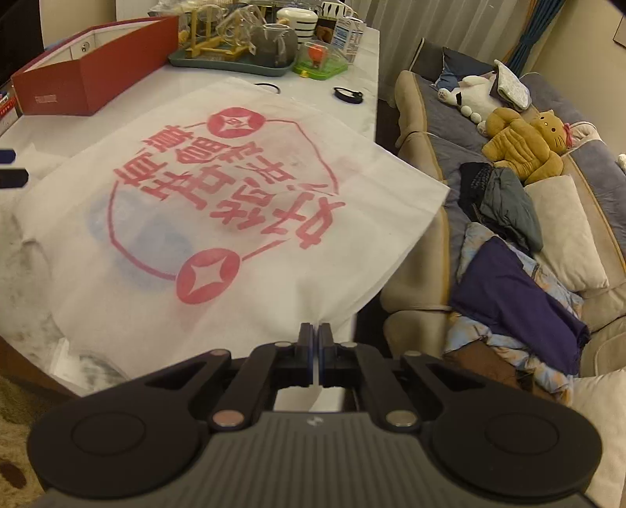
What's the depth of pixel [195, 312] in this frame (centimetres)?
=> 18.1
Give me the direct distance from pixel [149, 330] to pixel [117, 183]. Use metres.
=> 0.177
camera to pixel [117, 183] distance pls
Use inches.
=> 9.6
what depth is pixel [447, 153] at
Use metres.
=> 1.010
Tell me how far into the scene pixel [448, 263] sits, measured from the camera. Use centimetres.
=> 71.3
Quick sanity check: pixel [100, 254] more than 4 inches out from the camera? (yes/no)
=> Yes
